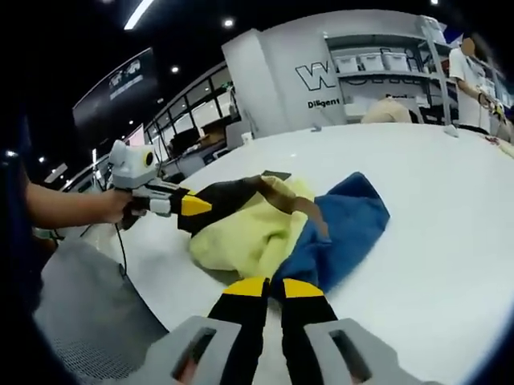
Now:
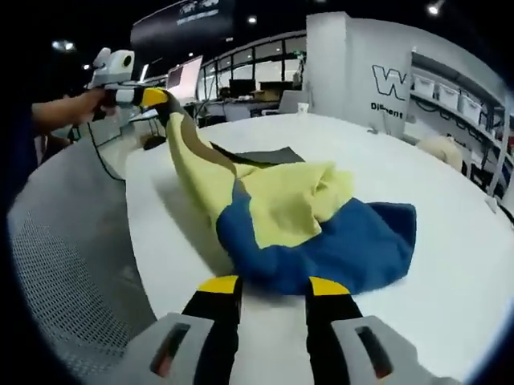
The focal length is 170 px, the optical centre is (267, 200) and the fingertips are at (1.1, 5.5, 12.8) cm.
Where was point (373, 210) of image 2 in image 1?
[333, 195]
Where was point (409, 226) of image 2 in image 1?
[367, 187]
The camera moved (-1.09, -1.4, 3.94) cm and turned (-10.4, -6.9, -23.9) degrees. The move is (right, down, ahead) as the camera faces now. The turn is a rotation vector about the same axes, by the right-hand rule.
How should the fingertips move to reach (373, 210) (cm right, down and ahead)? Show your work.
Match in image 1: (333, 195)
Lens distortion: too large to triangulate
Depth ~ 18.6 cm
Right of the camera ~ 13.5 cm
Down from the camera ~ 1.2 cm
Offset = (right, down, depth) - fingertips = (13.5, 1.2, 18.6) - (1.1, 5.5, 12.8) = (12.4, -4.3, 5.8) cm
Between the fingers? no
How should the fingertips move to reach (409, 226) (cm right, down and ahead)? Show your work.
Match in image 1: (367, 187)
Lens distortion: too large to triangulate
Depth ~ 16.2 cm
Right of the camera ~ 18.7 cm
Down from the camera ~ 3.4 cm
Offset = (right, down, depth) - fingertips = (18.7, 3.4, 16.2) - (1.1, 5.5, 12.8) = (17.6, -2.1, 3.4) cm
Between the fingers? no
